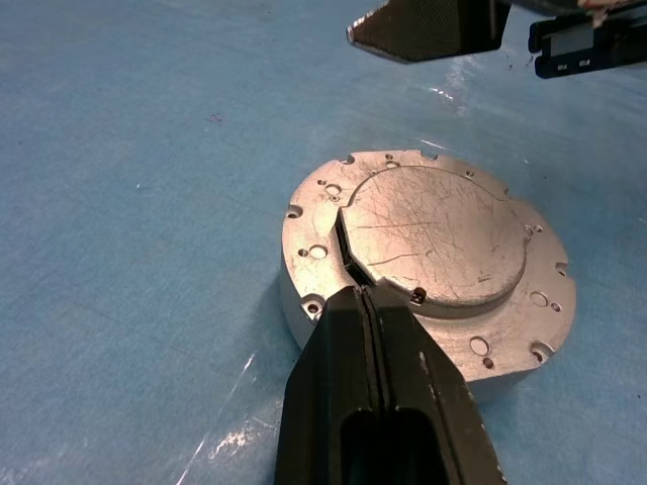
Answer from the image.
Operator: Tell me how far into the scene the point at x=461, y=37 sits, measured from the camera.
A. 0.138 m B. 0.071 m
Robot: A
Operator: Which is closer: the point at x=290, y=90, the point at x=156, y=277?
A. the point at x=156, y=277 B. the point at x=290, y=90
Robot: A
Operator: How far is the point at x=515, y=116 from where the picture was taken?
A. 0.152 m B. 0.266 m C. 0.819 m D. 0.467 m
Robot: B
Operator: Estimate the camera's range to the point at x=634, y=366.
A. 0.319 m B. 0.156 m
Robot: B
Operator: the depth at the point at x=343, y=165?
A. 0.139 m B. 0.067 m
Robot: A
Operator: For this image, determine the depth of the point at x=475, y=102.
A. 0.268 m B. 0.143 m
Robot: A
